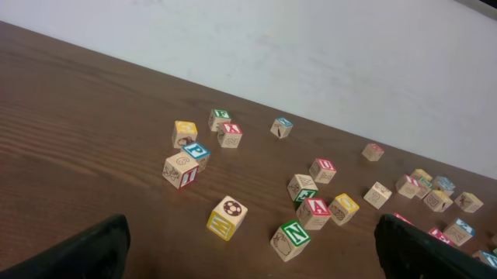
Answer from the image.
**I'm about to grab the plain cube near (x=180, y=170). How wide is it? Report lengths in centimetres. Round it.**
4 centimetres

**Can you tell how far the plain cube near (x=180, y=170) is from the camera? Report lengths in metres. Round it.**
0.30 metres

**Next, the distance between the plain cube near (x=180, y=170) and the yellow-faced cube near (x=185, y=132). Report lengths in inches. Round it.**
3 inches

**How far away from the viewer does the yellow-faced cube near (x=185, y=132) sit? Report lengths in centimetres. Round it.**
37 centimetres

